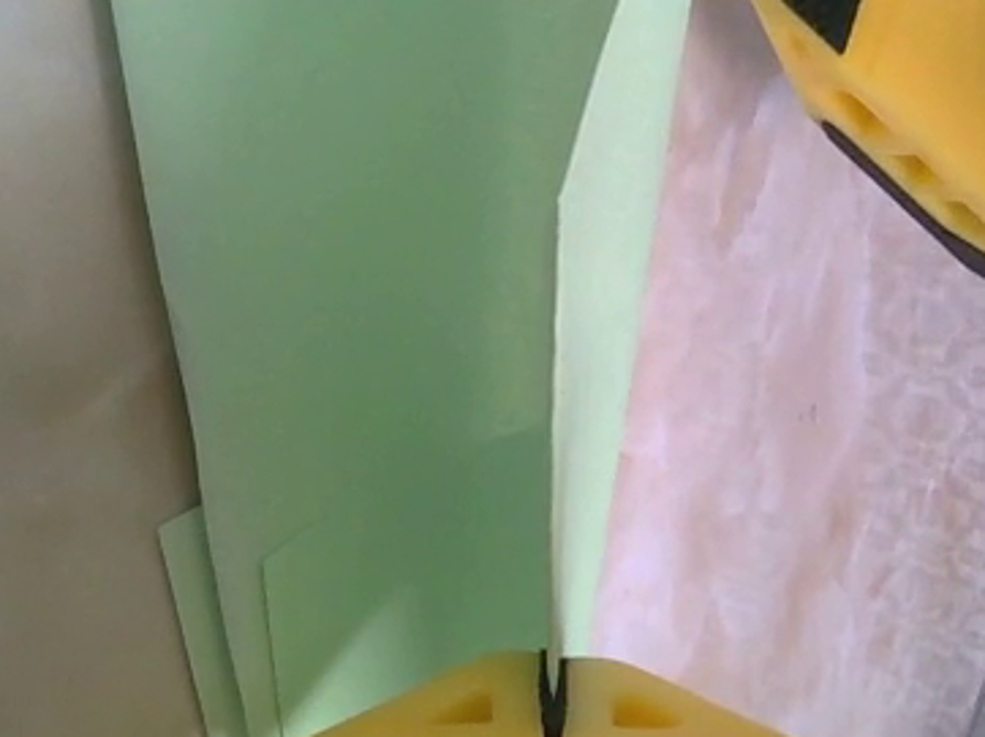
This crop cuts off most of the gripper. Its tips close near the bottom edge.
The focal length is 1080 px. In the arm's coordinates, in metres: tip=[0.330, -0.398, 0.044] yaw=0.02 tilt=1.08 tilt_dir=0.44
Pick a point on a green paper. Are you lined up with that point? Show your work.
Green paper: pixel (178, 534)
Spot straight below the gripper: (411, 676)
Gap right in the image ~ -0.018 m
Gap up in the image ~ 0.016 m
Image right, in the arm's axes = (cos(yaw), sin(yaw)) = (cos(0.02), sin(0.02)) = (1.000, 0.020)
Image up, in the arm's axes = (-sin(yaw), cos(yaw)) = (-0.020, 1.000)
Move = gap right * image right + gap up * image up = -0.018 * (1.000, 0.020) + 0.016 * (-0.020, 1.000) = (-0.018, 0.016) m
New position = tip + move = (0.330, -0.398) + (-0.018, 0.016) = (0.312, -0.382) m
Distance to move = sqrt((-0.018)**2 + 0.016**2) = 0.024 m
Lined up (within 0.02 m)? 0.024 >= 0.02, so no
